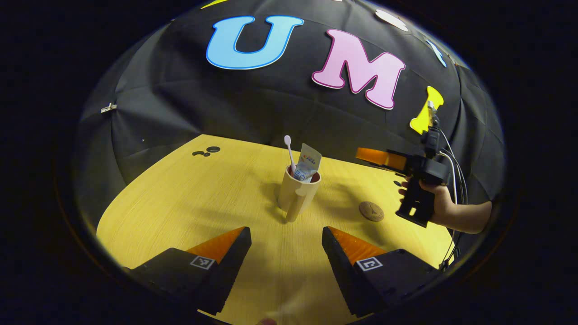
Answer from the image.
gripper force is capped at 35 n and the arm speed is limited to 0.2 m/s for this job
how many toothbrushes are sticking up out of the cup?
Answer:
just one
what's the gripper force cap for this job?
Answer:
the gripper force is capped at 35 n.
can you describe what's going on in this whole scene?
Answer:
a fisheye view looks over a light wooden table with a pale cup in the middle holding a toothbrush and a small packet or tube. two black and orange gripper fingers show at the bottom, and a hand on the right holds another black and orange device. behind the table there's a dark cloth backdrop with big colorful letters on it.
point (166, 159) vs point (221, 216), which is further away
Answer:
For point (166, 159) versus point (221, 216), the deeper object is point (166, 159).
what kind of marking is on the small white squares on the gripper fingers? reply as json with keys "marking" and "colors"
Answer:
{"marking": "square fiducial-style tag", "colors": ["black", "white"]}
